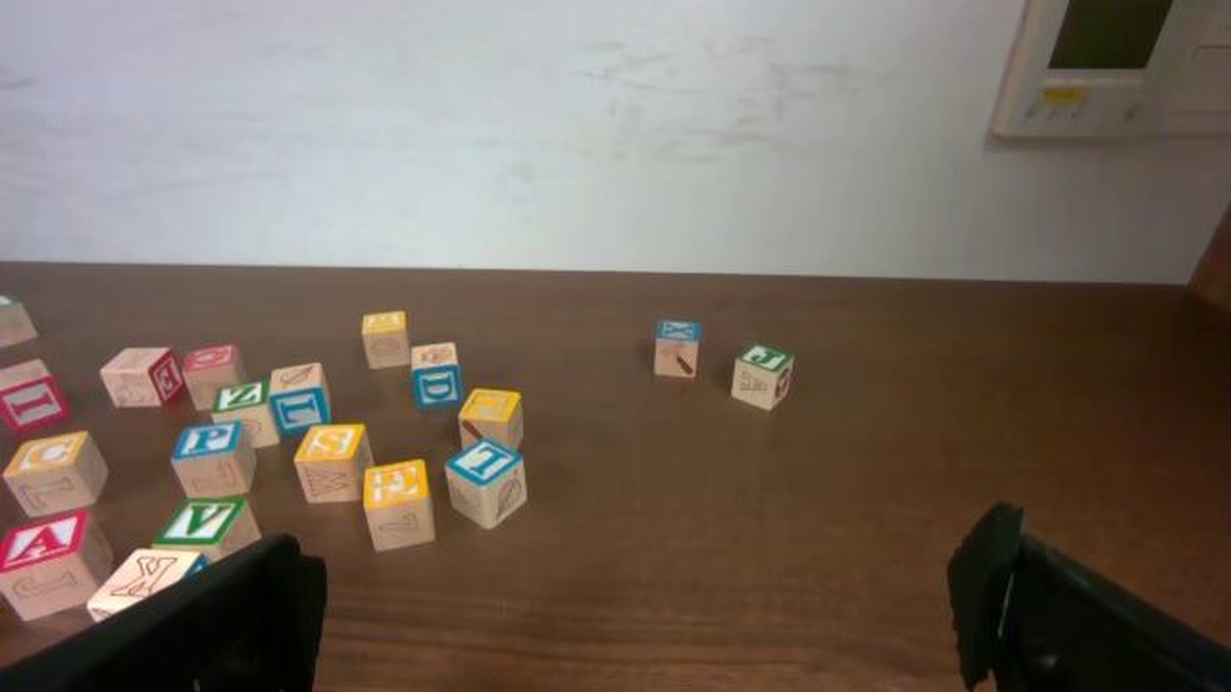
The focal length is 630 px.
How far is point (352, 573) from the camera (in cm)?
30.5
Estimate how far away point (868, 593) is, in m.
0.30
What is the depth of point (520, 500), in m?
0.34
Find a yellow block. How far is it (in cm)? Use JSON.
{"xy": [395, 481], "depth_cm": 31.7}
